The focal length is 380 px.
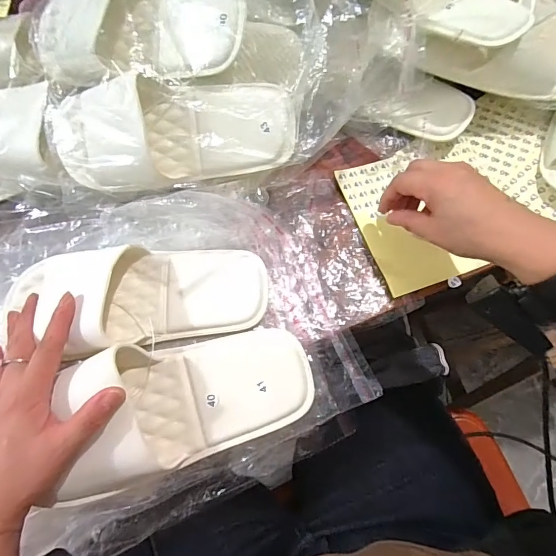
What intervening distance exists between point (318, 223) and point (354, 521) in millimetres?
300

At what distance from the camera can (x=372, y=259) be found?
15.89 inches

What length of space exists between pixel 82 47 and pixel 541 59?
1.511 feet

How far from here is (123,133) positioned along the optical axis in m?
0.342

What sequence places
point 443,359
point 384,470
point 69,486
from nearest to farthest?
point 69,486 < point 384,470 < point 443,359

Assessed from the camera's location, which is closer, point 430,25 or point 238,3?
point 238,3

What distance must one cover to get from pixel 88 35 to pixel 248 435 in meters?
0.387

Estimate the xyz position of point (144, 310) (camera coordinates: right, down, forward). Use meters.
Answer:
(-0.129, 0.032, 0.366)

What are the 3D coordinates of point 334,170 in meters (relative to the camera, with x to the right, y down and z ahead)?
(0.065, -0.124, 0.442)

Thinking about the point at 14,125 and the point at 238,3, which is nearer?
the point at 238,3

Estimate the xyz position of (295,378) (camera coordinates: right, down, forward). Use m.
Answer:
(0.015, 0.088, 0.337)

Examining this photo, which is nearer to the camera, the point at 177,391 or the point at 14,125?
the point at 177,391

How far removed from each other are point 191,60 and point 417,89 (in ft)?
0.852

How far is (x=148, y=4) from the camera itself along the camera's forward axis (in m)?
0.366

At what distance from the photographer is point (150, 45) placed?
14.86 inches

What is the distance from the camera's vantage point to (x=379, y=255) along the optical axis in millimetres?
403

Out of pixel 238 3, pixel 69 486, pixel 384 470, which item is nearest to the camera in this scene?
pixel 69 486

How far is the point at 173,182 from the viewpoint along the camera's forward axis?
14.67 inches

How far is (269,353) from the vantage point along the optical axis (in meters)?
0.345

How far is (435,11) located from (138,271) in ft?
1.311

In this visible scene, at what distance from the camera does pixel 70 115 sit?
374mm

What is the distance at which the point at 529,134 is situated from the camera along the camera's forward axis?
46.3 centimetres

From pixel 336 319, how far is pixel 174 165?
22.3 centimetres
